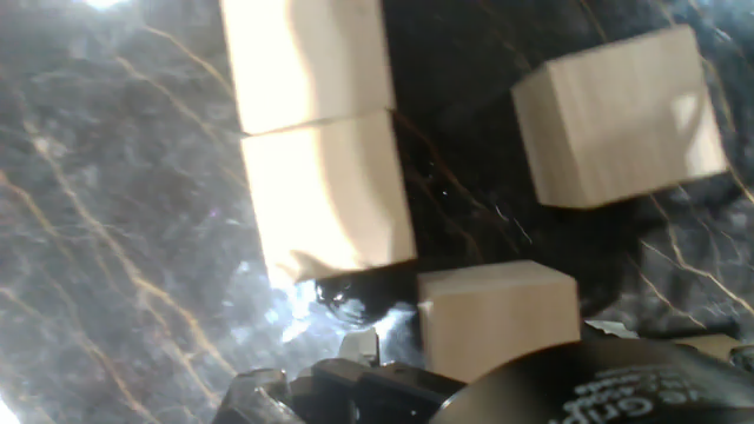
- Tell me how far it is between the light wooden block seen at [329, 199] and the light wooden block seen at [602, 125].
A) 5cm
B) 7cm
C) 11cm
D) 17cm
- C
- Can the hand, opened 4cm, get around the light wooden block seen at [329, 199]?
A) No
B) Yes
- A
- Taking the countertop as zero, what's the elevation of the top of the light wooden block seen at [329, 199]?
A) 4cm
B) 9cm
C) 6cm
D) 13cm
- C
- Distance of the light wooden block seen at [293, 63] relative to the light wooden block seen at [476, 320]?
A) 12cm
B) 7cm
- A
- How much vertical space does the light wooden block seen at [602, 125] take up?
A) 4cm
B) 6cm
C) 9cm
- B
